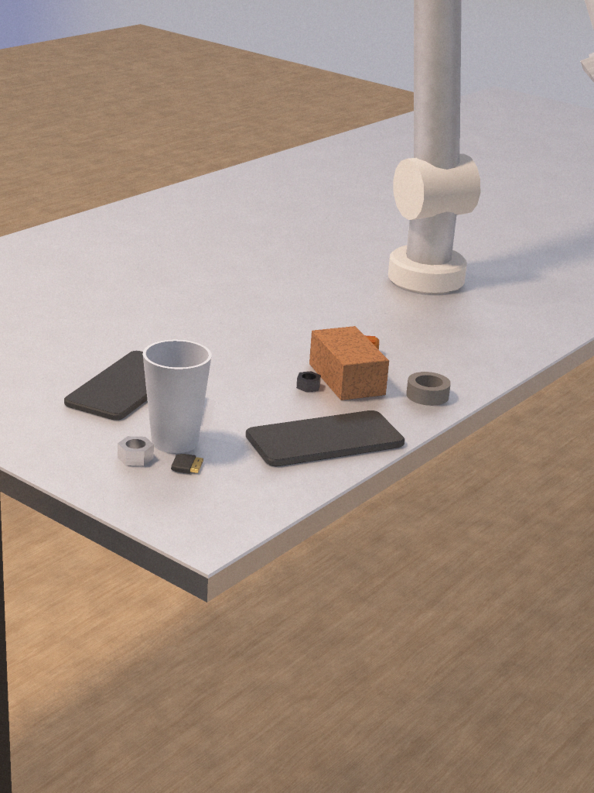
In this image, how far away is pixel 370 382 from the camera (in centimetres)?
158.9

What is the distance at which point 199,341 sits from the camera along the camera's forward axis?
5.597 ft

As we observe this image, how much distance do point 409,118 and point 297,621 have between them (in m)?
1.013

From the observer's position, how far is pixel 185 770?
7.782 ft

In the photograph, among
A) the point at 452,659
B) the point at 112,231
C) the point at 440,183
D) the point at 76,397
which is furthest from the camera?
the point at 452,659

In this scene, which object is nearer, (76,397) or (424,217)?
(76,397)

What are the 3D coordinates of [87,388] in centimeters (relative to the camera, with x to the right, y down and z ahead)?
(-23.5, -0.9, 155.4)

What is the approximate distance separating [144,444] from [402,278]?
0.584 m

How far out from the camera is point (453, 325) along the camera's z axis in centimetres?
179.8

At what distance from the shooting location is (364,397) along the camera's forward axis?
159.6cm

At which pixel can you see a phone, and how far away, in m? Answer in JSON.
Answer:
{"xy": [323, 437], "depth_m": 1.485}

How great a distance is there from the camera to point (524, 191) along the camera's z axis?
7.610ft

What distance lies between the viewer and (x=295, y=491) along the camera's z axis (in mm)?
1398

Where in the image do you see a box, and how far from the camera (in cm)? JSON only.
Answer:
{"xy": [349, 362], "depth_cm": 157.0}

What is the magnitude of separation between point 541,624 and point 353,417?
1427mm

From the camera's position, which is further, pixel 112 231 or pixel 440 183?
pixel 112 231

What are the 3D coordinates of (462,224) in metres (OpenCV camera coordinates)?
(0.257, -0.265, 2.150)

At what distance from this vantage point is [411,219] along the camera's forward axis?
186.1 centimetres

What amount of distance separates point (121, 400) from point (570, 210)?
1.004m
